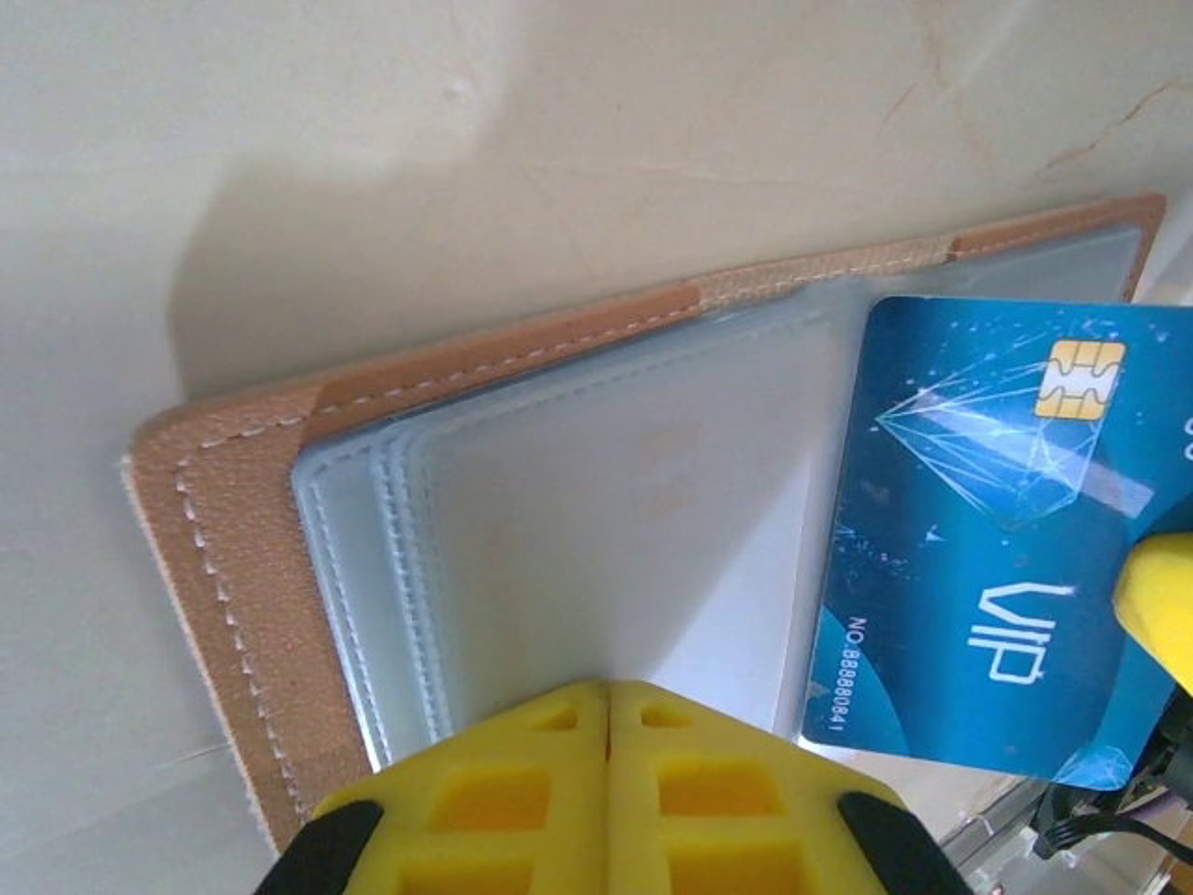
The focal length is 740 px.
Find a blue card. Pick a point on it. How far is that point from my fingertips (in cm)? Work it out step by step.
Where the fingertips would meet: at (609, 719), depth ≈ 9.4 cm
Blue card: at (1020, 439), depth ≈ 9.6 cm
Ahead = object depth - fingertip depth = 9.6 - 9.4 = 0.2 cm
Right of the fingertips ≈ 5.4 cm
Down from the fingertips ≈ -3.6 cm
Distance = sqrt(ahead^2 + right^2 + down^2) = sqrt(0.2^2 + 5.4^2 + (-3.6)^2) = 6.5 cm
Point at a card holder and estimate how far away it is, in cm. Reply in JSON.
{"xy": [610, 513], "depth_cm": 8.2}
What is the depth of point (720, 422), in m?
0.086
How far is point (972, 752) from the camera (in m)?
0.115
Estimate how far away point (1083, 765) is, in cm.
11.3
